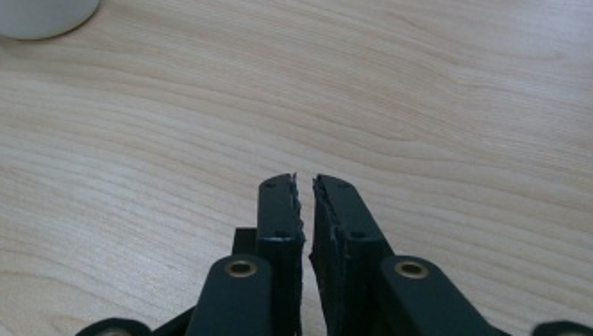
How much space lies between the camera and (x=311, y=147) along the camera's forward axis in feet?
0.580

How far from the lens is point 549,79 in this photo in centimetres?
21.0

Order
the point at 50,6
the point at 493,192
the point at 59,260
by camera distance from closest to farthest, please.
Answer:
the point at 59,260
the point at 493,192
the point at 50,6

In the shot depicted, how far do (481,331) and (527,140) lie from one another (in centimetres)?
15.4

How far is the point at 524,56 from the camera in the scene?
0.221m

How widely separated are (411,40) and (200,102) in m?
0.123

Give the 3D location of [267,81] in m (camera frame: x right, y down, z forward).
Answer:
(-0.016, -0.044, 0.201)

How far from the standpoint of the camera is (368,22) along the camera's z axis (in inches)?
9.20

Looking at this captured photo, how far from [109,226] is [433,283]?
12.7cm

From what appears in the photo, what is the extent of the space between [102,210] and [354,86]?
0.433 ft

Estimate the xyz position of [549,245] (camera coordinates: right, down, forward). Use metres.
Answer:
(0.096, 0.030, 0.153)

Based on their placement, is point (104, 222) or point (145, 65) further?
point (145, 65)

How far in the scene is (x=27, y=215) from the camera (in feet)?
0.491

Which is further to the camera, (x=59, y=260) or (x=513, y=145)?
(x=513, y=145)

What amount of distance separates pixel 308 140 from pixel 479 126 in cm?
8.2

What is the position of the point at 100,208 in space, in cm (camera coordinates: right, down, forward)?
(-8.0, 1.6, 15.3)

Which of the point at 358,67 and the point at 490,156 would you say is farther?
the point at 358,67

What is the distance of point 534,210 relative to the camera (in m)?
0.163

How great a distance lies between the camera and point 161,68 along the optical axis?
0.204 m

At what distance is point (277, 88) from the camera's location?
7.80 inches

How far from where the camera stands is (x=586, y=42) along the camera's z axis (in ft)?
0.753

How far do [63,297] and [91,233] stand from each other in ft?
0.085

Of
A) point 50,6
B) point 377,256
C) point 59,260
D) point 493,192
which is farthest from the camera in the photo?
point 50,6
